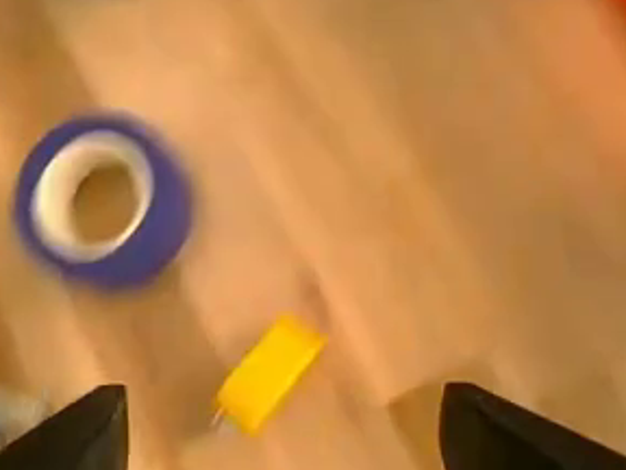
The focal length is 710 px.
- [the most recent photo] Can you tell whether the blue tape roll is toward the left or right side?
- left
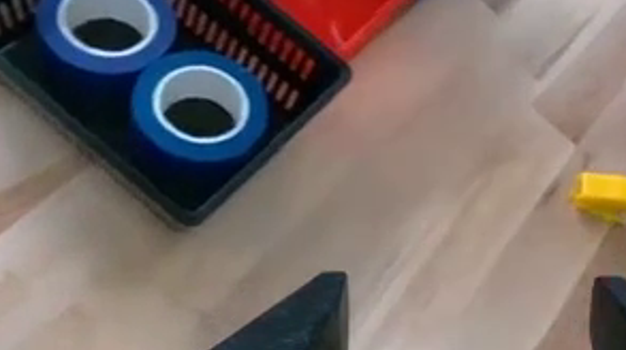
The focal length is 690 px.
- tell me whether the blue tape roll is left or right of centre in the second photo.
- left
